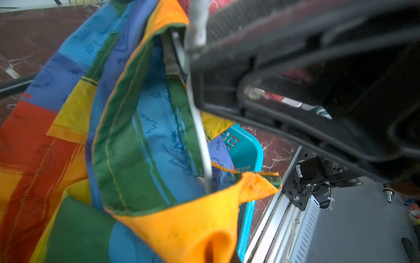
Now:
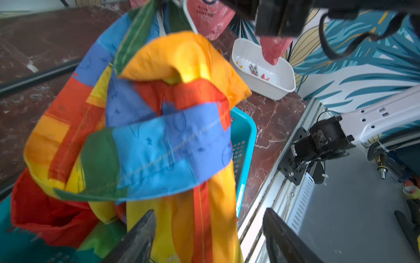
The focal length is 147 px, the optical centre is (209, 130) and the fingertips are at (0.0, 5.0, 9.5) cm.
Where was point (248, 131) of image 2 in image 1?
[254, 156]
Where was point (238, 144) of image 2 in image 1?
[242, 169]
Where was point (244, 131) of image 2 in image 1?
[249, 154]
